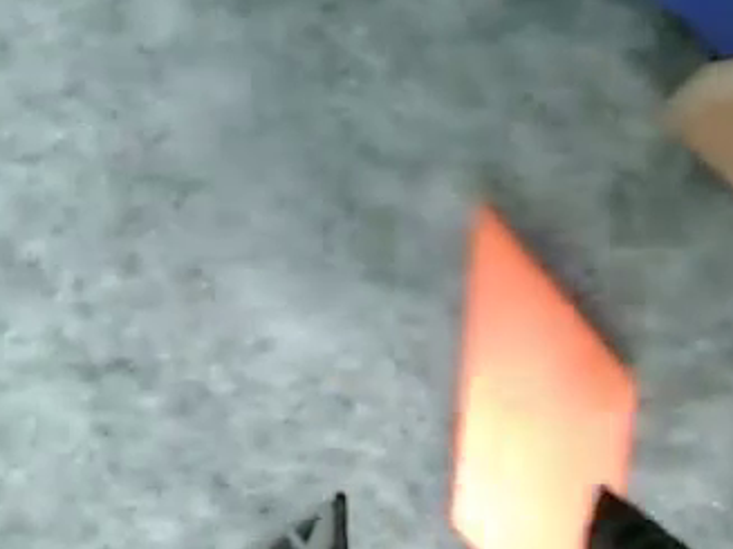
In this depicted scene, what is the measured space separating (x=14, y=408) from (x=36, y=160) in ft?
0.129

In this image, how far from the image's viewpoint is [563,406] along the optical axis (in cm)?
15.0

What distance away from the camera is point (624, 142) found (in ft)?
0.469

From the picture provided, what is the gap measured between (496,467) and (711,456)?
0.033m

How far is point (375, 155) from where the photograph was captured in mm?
146

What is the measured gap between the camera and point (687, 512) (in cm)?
15.6

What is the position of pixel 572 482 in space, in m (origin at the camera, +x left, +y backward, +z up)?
(-0.032, -0.153, -0.032)

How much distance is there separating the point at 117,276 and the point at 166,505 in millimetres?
38

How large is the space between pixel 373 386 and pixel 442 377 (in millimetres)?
11

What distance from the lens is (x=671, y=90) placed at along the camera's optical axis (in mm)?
141

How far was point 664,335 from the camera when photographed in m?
0.149

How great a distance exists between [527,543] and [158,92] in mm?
87

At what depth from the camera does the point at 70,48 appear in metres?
0.145

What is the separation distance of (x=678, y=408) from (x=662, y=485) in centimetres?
1.3

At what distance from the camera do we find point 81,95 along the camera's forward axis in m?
0.146

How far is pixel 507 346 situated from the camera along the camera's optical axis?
0.149 meters

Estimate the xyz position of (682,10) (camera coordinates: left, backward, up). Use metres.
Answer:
(-0.040, -0.130, 0.033)

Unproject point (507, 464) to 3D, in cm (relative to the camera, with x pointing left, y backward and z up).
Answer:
(-2.2, -15.4, -2.9)
